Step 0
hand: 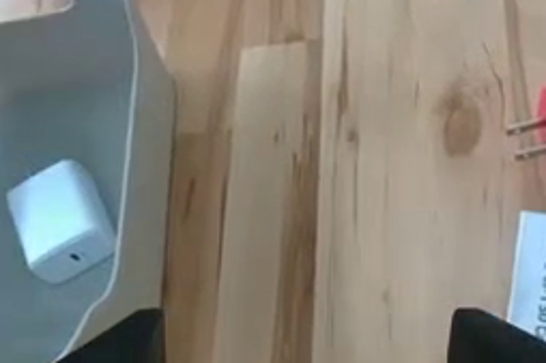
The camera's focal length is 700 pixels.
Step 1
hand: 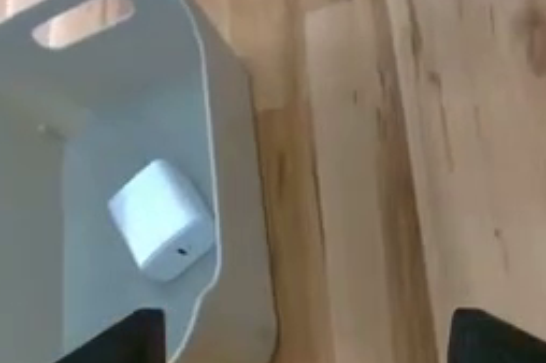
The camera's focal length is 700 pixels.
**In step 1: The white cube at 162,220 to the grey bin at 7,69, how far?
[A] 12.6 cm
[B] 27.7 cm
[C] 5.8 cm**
A

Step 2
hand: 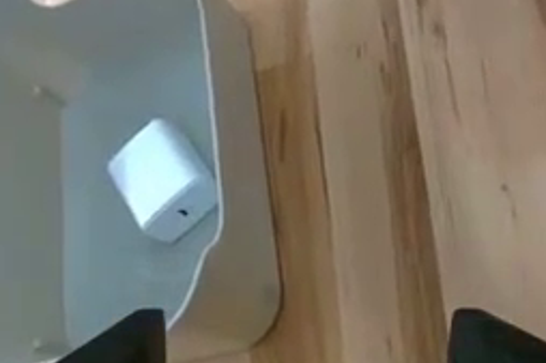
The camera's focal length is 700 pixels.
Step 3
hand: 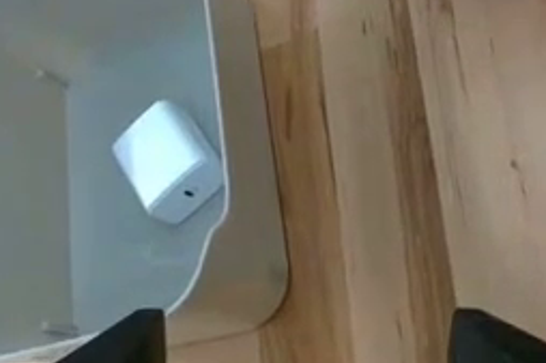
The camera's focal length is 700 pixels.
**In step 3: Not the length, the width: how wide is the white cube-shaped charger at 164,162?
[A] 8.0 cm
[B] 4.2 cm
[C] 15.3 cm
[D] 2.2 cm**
B

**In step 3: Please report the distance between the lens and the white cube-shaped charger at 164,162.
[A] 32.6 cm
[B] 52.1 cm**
A

